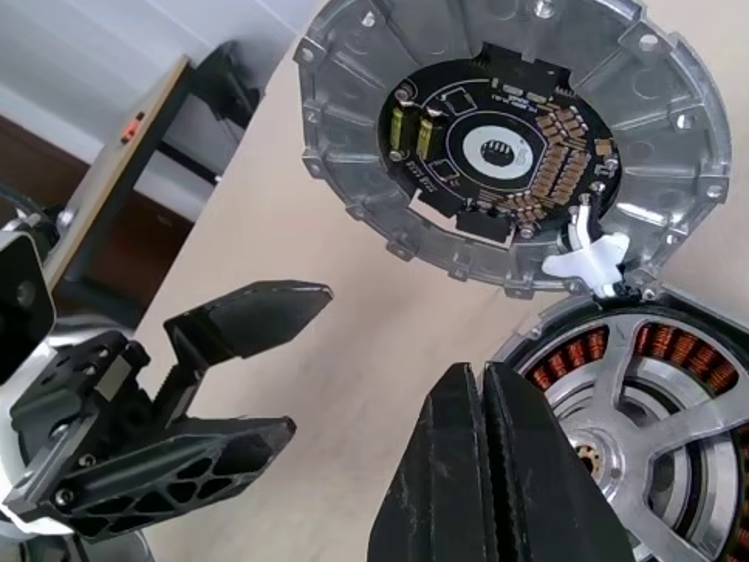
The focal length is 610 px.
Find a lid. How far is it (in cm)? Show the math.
Pixel: (503, 116)
Edges: (306, 136), (723, 108)
Apparent size = √((723 - 306)² + (136 - 108)²) = 418 px
Real size ≈ 8.8 cm
Depth = focal length · real size / apparent size = 610 · 8.8 / 418 = 12.8 cm
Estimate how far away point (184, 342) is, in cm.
25.5
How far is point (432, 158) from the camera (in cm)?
14.4
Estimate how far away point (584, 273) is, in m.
0.149
